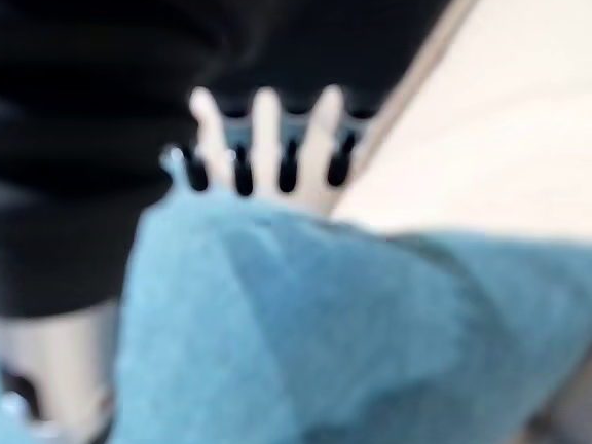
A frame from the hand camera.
depth of the spot at x=310, y=259 (centimetres): 11
depth of the spot at x=181, y=412 (centimetres): 9
depth of the spot at x=251, y=348 (centimetres): 9
depth of the spot at x=564, y=279 (centimetres): 13
depth of the spot at x=189, y=244 (centimetres): 11
depth of the spot at x=416, y=37 (centimetres): 7
the spot at x=29, y=420 distance from viewpoint (centimetres): 7
Euclidean distance the spot at x=310, y=259 to the spot at x=189, y=244 (centimetres): 4
